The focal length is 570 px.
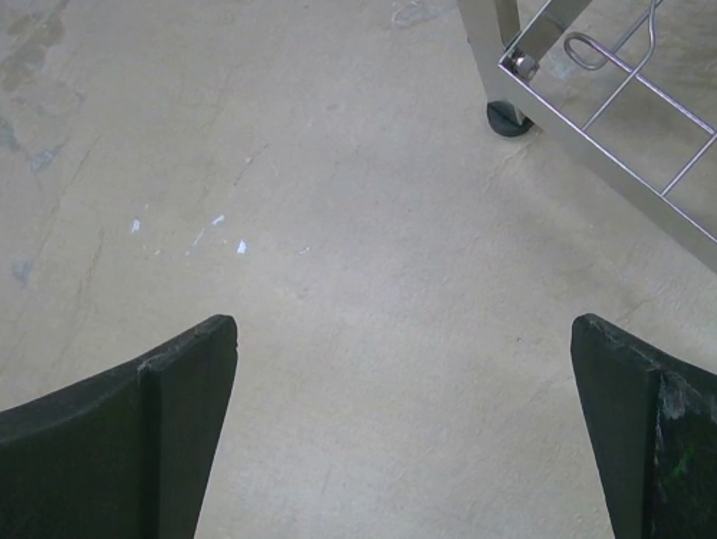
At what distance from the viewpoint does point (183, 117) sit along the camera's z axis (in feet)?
1.086

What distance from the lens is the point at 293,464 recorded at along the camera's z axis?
0.282 metres

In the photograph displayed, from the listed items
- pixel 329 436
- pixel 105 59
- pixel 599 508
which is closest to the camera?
pixel 599 508

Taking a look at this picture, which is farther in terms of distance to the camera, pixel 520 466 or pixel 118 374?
pixel 520 466

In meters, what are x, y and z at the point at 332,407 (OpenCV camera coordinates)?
(-0.012, 0.067, 0.278)

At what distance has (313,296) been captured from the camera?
289mm

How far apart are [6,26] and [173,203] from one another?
0.189 metres

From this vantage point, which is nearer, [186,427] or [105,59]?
[186,427]

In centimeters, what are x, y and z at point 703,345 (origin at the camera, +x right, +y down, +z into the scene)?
(14.5, 3.2, 22.4)

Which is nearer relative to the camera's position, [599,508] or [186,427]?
[186,427]

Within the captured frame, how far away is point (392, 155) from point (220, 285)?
4.51 inches

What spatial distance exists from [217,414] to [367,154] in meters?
0.181

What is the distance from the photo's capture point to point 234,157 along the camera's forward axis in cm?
31.6

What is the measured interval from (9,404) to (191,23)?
24.9cm

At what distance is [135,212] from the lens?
0.334 meters

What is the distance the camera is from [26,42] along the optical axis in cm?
38.1

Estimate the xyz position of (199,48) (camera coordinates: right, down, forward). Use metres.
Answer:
(-0.092, -0.128, 0.333)

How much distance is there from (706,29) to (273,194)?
222mm

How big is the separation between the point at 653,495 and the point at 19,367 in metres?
0.358

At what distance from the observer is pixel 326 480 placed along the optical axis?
0.275m

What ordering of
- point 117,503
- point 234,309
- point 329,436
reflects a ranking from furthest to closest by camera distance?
point 234,309 → point 329,436 → point 117,503

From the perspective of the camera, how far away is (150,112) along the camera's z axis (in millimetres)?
339

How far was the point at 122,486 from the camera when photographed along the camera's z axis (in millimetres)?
94
